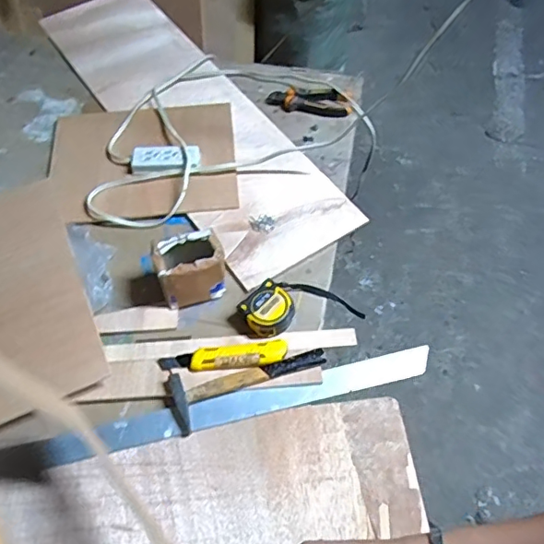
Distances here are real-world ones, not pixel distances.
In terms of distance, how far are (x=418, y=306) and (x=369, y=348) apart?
21.4 cm

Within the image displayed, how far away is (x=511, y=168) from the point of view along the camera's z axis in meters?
1.99

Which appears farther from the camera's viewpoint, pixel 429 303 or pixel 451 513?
pixel 429 303

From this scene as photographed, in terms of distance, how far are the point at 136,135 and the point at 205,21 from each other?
3.376ft

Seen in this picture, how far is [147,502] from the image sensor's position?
0.63m

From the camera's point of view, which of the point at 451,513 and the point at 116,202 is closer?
the point at 116,202

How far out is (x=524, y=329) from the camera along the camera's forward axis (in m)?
1.63

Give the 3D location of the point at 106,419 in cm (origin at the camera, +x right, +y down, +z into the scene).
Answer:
(-21.0, 18.7, 67.5)

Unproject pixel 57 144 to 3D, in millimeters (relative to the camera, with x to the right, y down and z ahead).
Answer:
(-375, -223, 937)

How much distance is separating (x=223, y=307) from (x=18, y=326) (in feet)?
0.91

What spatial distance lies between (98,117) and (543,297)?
1421mm

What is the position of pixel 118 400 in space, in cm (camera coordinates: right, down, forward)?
(-19.9, 16.7, 68.9)

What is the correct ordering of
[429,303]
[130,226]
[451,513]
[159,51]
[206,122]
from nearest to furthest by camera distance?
[130,226] < [206,122] < [159,51] < [451,513] < [429,303]

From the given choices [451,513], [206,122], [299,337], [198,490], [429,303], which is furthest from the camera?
[429,303]

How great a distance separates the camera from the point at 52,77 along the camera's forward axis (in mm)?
1048

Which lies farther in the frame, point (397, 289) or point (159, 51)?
point (397, 289)

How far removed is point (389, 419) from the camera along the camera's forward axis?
683 mm

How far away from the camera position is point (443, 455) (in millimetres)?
1427

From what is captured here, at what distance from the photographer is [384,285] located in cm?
171.2

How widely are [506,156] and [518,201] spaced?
227 millimetres

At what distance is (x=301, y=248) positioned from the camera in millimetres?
826

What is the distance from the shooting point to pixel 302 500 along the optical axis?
63.3 cm

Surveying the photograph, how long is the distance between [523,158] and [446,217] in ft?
1.51
